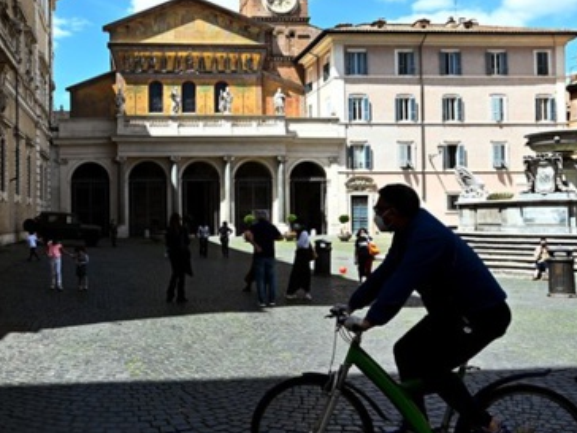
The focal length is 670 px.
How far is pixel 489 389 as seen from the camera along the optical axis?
3649mm

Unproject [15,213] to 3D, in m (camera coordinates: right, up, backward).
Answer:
(-11.97, 0.14, -28.28)

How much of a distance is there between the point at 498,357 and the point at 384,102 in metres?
37.9

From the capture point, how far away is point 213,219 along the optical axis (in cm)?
4378

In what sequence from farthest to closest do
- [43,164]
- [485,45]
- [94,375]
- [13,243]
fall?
[485,45], [43,164], [13,243], [94,375]

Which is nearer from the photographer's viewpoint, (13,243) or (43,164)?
(13,243)

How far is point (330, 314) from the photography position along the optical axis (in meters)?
3.96

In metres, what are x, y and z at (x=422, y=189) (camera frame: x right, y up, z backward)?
(8.49, 1.77, -43.86)

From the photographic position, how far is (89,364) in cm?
676

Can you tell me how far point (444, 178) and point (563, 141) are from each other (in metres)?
23.6

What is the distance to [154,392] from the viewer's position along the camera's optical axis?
5768 millimetres

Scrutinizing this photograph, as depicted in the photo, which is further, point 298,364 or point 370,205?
point 370,205

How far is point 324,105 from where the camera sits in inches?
1828

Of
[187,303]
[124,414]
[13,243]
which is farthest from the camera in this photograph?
[13,243]

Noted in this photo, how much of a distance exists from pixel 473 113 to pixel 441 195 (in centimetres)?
604

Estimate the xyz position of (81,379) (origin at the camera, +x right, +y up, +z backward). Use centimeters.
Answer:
(-193, -151, -611)

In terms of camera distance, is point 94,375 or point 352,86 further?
point 352,86

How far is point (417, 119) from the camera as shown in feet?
145

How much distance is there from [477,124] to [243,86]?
16035 mm

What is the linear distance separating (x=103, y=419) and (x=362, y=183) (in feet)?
127

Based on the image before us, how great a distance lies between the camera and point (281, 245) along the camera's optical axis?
1294 inches

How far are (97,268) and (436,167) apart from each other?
29.9 metres

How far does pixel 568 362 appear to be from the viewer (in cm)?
739
